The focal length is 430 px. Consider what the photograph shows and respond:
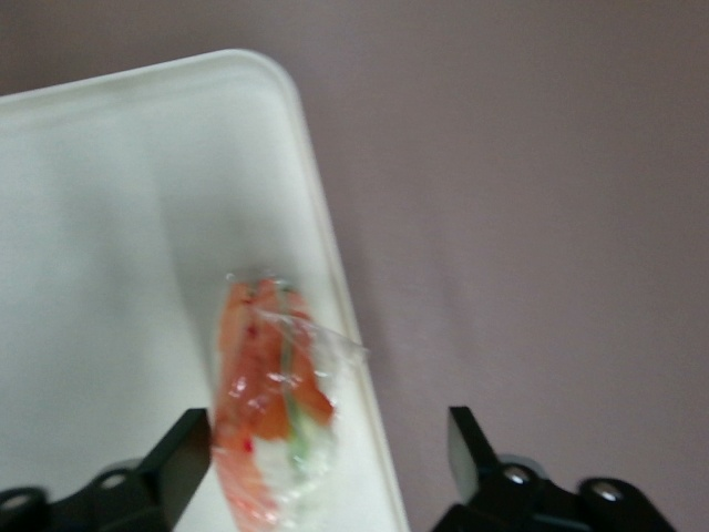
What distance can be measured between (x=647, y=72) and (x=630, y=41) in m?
0.02

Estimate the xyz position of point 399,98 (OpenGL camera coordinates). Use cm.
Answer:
(2.4, 10.2, -25.7)

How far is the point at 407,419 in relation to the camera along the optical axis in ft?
0.85

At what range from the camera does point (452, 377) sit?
26.3 cm

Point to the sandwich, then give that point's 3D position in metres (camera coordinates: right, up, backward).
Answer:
(273, 399), at (-0.034, -0.052, -0.167)

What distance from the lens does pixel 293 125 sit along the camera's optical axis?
25.0 centimetres

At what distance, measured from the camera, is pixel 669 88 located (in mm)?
274

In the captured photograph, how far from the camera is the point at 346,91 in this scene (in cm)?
25.4

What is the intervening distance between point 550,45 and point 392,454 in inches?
10.75

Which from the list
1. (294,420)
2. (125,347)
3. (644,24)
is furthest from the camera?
(644,24)

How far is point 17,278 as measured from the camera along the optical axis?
0.24m

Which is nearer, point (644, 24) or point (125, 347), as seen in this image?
point (125, 347)

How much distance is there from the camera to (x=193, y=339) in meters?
0.25

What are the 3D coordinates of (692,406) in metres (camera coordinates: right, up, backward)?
(0.221, -0.092, -0.280)

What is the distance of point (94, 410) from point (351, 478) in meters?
0.15

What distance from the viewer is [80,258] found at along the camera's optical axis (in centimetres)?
24.0

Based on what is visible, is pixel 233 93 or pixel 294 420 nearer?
pixel 294 420

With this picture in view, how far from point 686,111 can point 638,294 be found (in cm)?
12.3
